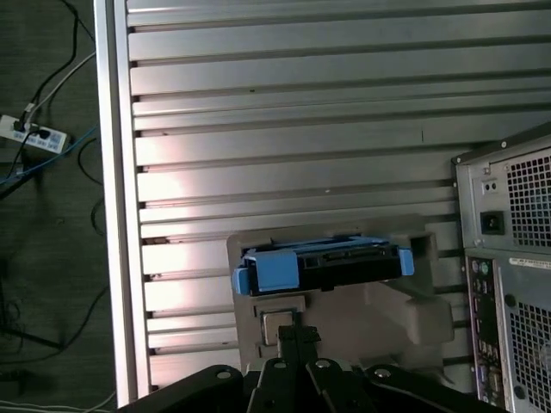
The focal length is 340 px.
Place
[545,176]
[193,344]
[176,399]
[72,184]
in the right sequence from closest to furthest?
[176,399] < [545,176] < [193,344] < [72,184]

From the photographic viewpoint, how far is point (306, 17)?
390 millimetres

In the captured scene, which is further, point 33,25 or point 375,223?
point 33,25

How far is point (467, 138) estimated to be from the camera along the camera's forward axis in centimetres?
38.6

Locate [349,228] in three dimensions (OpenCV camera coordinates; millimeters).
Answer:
(82, 20, 373)

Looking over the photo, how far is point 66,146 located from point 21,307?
1.920ft

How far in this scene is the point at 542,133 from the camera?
0.255 metres

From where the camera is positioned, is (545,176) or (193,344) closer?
(545,176)

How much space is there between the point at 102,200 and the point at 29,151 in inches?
12.40

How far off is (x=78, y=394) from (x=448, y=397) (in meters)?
1.430

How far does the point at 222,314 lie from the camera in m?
0.373

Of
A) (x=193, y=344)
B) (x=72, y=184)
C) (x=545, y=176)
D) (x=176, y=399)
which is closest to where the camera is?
(x=176, y=399)

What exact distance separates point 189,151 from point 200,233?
3.62 inches

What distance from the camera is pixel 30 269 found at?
118.5 cm

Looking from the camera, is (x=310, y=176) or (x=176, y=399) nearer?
(x=176, y=399)

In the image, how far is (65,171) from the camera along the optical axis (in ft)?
3.958

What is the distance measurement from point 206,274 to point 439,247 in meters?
0.261

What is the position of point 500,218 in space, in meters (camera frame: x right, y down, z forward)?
(0.220, 0.007, 0.327)

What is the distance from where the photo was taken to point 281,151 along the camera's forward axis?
38.2 centimetres

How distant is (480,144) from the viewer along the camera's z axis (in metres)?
0.387

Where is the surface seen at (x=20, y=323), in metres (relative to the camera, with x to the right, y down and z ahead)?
(-0.882, 0.396, 1.176)

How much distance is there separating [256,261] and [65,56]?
1398 millimetres

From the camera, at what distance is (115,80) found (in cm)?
38.3
